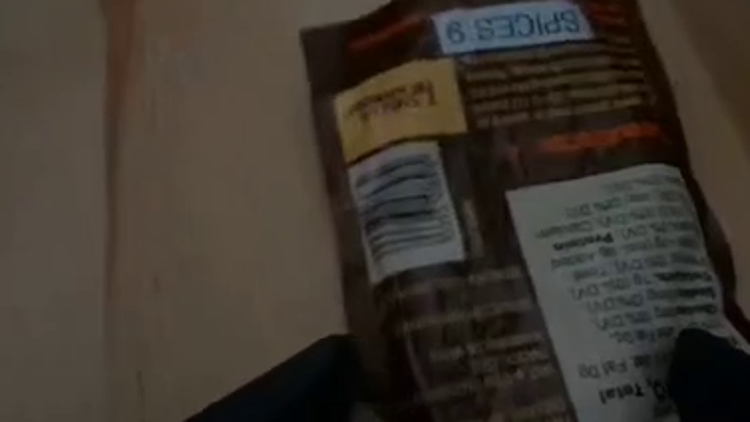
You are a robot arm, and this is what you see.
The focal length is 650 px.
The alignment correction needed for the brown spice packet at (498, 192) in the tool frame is 0.005 m left and 0.031 m up.
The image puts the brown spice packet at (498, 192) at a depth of 0.097 m.
